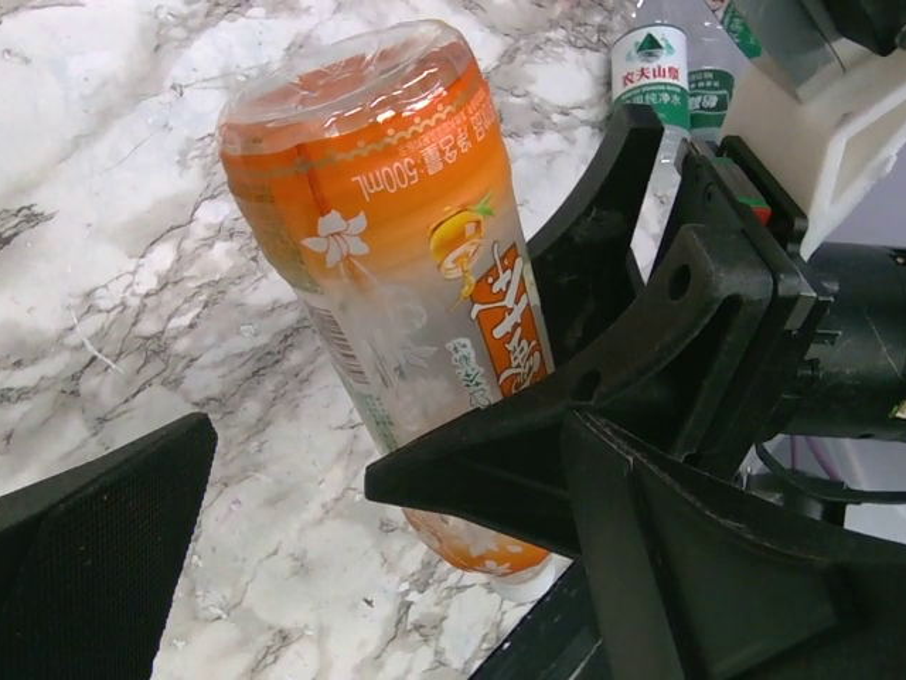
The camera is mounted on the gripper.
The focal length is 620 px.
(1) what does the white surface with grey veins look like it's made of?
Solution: Marble or a marble-look material
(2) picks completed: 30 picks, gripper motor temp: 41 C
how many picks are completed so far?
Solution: 30 picks have been completed so far.
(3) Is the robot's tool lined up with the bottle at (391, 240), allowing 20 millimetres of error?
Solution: No
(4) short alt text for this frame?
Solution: Black robot gripper holding a drink over a marbled surface
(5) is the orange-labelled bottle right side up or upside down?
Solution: Upside down, tilted
